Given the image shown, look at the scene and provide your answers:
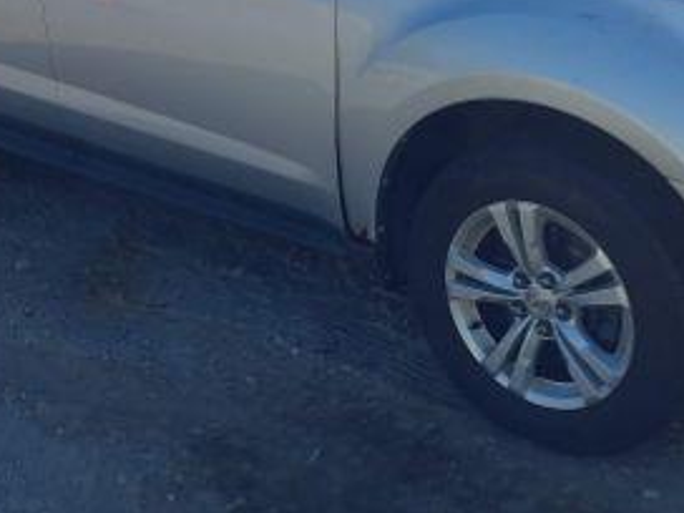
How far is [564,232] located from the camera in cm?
334

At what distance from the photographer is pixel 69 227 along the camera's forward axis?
5057 millimetres

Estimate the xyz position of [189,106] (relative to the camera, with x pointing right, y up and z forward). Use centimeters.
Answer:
(-46, 45, 403)

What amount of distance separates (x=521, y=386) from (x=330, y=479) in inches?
21.5

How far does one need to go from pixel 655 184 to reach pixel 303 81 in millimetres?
1066

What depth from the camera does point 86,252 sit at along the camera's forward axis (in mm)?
4837

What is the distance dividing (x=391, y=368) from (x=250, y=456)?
0.57 m

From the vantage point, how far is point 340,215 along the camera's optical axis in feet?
12.5

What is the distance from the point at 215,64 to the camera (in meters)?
3.88

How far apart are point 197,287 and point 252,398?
2.48ft

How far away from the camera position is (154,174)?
4313mm

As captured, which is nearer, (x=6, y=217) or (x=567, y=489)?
(x=567, y=489)

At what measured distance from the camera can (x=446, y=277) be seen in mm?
3527

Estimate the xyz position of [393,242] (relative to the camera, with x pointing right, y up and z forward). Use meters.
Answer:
(0.14, 0.04, 3.72)

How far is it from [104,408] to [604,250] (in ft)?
5.04

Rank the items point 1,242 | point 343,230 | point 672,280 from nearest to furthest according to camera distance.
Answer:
point 672,280 → point 343,230 → point 1,242

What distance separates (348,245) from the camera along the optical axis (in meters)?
3.84

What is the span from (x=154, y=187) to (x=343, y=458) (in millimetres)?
1204

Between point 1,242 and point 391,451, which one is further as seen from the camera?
point 1,242

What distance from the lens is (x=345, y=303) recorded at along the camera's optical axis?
438 cm

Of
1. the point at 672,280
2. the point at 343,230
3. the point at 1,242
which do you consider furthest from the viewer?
the point at 1,242

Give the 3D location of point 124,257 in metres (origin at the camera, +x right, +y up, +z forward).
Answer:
(-0.76, 0.00, 4.77)

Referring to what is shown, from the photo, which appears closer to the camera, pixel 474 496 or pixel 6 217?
pixel 474 496
